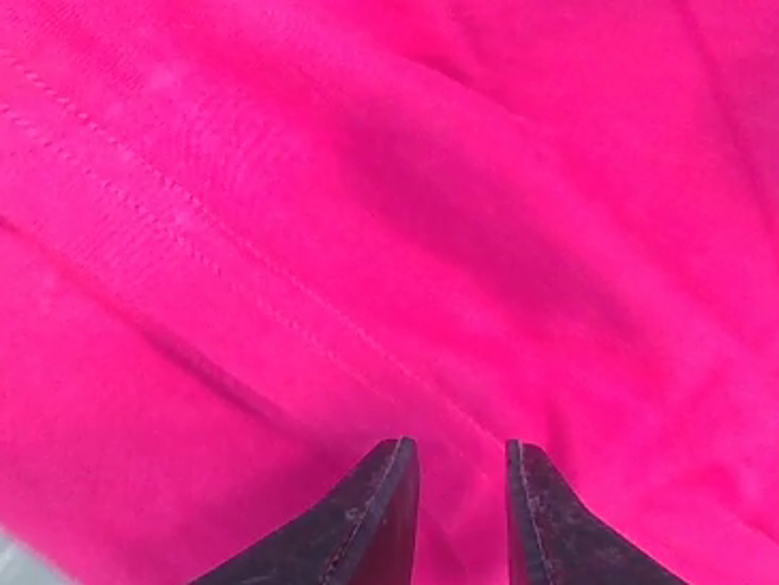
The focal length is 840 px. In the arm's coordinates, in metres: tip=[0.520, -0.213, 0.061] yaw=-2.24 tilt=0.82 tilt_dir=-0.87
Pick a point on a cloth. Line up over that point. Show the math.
Cloth: at (232, 161)
Going straight down, the gripper lands at: (442, 436)
Gap right in the image ≈ -0.040 m
Gap up in the image ≈ 0.055 m
Image right, in the arm's axes = (cos(yaw), sin(yaw)) = (cos(-2.24), sin(-2.24)) = (-0.620, -0.784)
Image up, in the arm's axes = (-sin(yaw), cos(yaw)) = (0.784, -0.620)
Move = gap right × image right + gap up × image up = -0.040 × (-0.620, -0.784) + 0.055 × (0.784, -0.620) = (0.068, -0.003) m
Goal = tip + move = (0.520, -0.213) + (0.068, -0.003) = (0.588, -0.216) m
Distance to move = √(0.068² + (-0.003)²) = 0.068 m
Lined up to begin with (within 0.02 m)? 0.068 ≥ 0.02, so no
